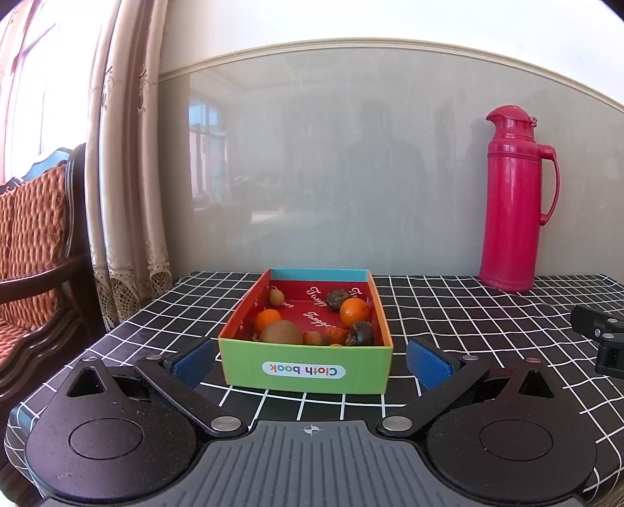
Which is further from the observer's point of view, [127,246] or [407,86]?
[127,246]

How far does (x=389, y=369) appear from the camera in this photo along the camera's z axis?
0.833ft

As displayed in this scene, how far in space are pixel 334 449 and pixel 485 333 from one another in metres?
0.40

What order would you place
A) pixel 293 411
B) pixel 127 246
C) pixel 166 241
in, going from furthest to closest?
pixel 166 241 → pixel 127 246 → pixel 293 411

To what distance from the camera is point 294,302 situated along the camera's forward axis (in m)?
0.48

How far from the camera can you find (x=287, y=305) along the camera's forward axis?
47.6cm

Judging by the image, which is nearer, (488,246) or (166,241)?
(488,246)

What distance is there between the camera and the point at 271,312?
0.37 meters

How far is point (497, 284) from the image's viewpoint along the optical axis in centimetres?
51.2

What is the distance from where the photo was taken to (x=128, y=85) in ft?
1.70

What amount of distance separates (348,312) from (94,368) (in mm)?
328

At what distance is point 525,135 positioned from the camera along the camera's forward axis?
0.42 m

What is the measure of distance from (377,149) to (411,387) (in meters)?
0.49

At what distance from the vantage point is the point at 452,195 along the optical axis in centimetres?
58.2

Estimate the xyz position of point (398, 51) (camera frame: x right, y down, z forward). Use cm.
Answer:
(19.7, -49.7, 50.4)

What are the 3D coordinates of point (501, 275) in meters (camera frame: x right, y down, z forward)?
(0.387, 0.011, 0.505)

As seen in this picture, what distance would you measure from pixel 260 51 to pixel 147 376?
73.0cm

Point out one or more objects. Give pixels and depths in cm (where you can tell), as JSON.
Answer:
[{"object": "brown kiwi", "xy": [281, 332], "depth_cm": 30.6}, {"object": "curtain", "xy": [125, 176], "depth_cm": 57.0}, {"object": "small longan", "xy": [276, 297], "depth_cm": 46.3}, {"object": "shallow cardboard box", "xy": [306, 371], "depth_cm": 26.1}, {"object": "wooden chair", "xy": [35, 242]}, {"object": "tall red thermos", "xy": [515, 203], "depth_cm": 45.9}]
